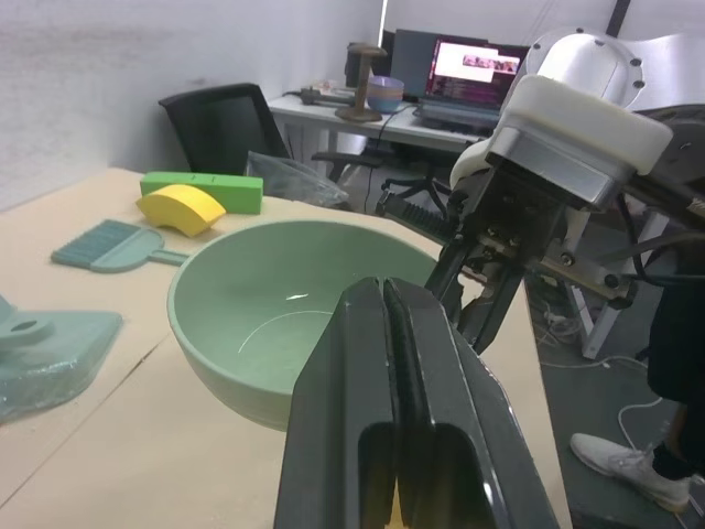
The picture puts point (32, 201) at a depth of 708 millimetres.
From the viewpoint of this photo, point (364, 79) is 1424 millimetres away.
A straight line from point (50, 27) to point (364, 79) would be 939 millimetres long.
